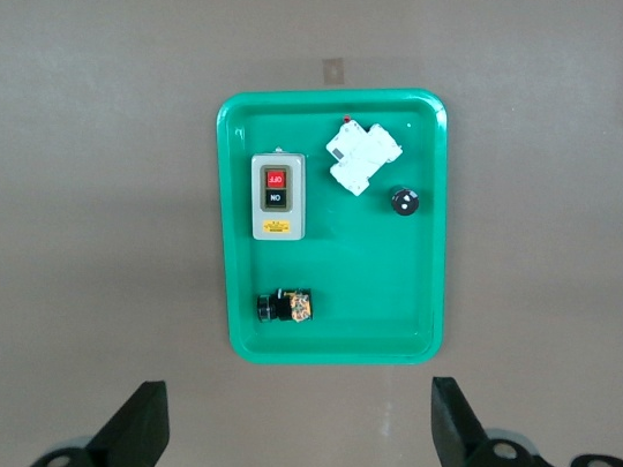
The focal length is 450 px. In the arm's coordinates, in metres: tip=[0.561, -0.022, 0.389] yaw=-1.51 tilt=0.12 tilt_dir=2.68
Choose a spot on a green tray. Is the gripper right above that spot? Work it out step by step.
Green tray: at (368, 262)
Spot straight below the gripper: (340, 209)
Error right in the image ~ 0.034 m
Error up in the image ~ -0.068 m
Image right, in the arm's axes = (cos(yaw), sin(yaw)) = (cos(-1.51), sin(-1.51)) = (0.061, -0.998)
Image up, in the arm's axes = (-sin(yaw), cos(yaw)) = (0.998, 0.061)
Move = error right * image right + error up * image up = 0.034 * (0.061, -0.998) + (-0.068) * (0.998, 0.061) = (-0.066, -0.038) m
Goal = tip + move = (0.561, -0.022) + (-0.066, -0.038) = (0.495, -0.060) m
Length of the move = sqrt((-0.066)**2 + (-0.038)**2) = 0.076 m
Lined up (within 0.02 m)? 0.076 >= 0.02, so no
